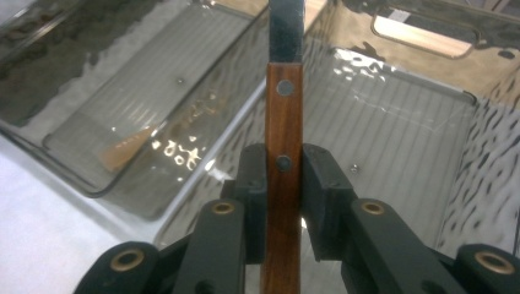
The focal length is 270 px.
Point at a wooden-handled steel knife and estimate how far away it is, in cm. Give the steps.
Pixel: (282, 141)
Endpoints: (265, 146), (300, 147)
Apparent size = √((300 - 265)² + (147 - 146)²) = 35 px
Actual size ≈ 1.2 cm
Distance = focal length × actual size / apparent size = 270 × 1.2 / 35 = 9.3 cm
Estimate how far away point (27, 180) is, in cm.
24.0
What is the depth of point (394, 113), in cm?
25.0
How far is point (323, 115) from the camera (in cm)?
25.3
